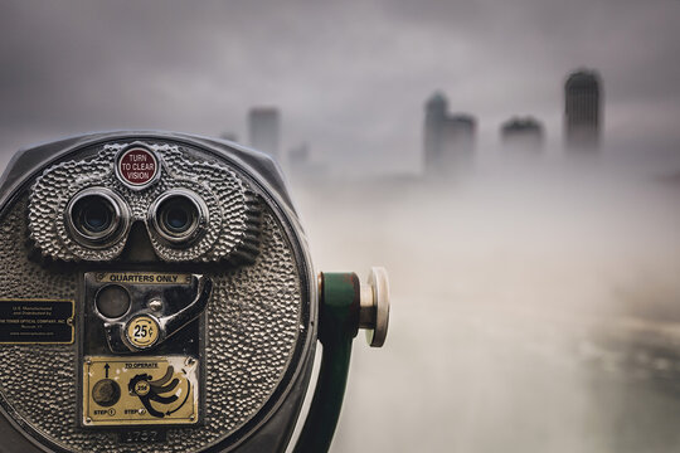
real length of the chrome knob at (375, 307)? (Unit: millimetres)
69
real length of the yellow instruction label at (140, 390)? (Unit: millimetres)
91
Is the binocular lens at (96, 217) more than 100 millimetres wide, edge to edge? Reply YES or NO.
NO
20 millimetres wide hole, the red warning sticker at (137, 166) pass or not
Reply YES or NO.
NO
How far does the chrome knob at (375, 307) lie from the point of view of this shot? (Unit: millimetres)
814
